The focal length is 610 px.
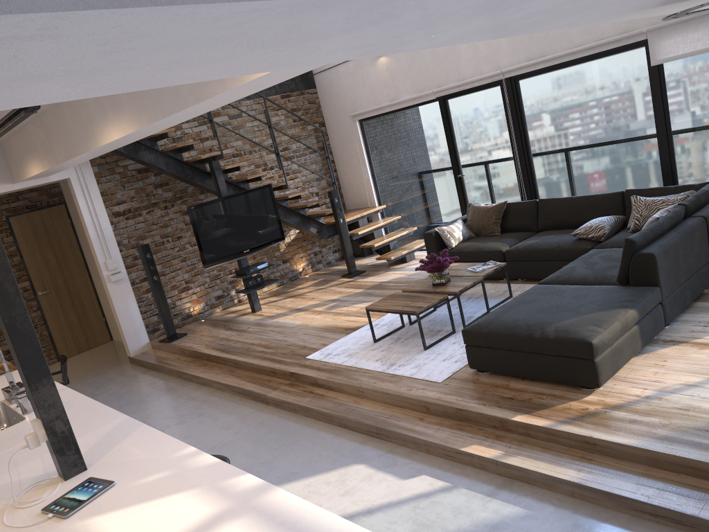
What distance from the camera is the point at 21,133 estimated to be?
5.95 metres

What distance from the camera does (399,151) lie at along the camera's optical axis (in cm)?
871

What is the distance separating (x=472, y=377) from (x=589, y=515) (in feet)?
4.83

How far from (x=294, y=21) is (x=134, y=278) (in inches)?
279

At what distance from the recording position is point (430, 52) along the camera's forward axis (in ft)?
25.3

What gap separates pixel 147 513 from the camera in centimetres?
226

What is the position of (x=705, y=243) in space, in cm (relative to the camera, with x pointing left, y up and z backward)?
(-275, 25, -482)

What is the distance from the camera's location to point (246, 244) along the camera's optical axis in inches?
297

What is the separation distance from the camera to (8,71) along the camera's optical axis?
89cm

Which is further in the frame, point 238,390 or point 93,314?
point 93,314

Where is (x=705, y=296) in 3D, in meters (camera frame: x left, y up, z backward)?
(-2.74, -0.16, -4.80)

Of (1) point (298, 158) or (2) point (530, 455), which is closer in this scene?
(2) point (530, 455)

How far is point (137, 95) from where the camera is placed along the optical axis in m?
3.96

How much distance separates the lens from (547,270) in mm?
6041

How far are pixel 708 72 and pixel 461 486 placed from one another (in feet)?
15.1

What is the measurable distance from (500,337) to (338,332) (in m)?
2.34

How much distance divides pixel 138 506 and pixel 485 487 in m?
1.94

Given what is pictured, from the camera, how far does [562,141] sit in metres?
6.90

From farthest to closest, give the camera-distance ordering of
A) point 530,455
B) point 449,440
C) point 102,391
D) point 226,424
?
point 102,391, point 226,424, point 449,440, point 530,455

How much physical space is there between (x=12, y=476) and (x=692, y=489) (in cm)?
319

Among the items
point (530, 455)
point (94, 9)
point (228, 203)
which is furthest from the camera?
point (228, 203)

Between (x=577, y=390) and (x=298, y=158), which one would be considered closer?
(x=577, y=390)

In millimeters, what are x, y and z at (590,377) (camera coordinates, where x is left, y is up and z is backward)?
(-1435, -623, -3737)
